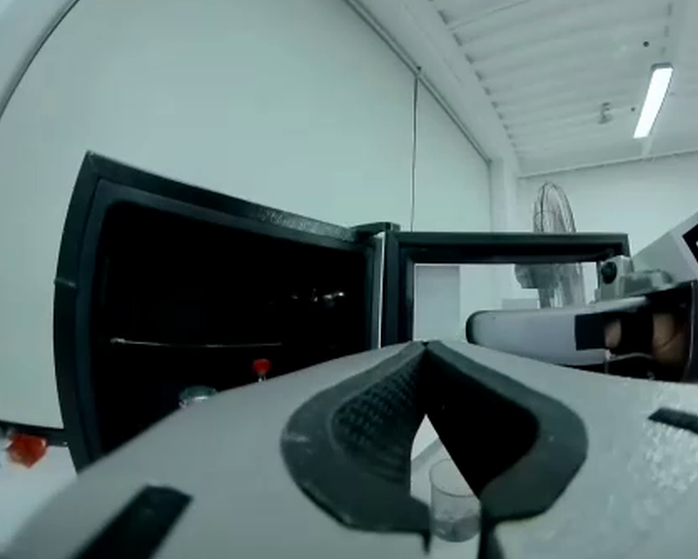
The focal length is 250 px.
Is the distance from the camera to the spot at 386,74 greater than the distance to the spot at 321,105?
Yep.
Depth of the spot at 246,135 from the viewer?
~32.3 inches.
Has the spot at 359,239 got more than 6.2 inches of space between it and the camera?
Yep.
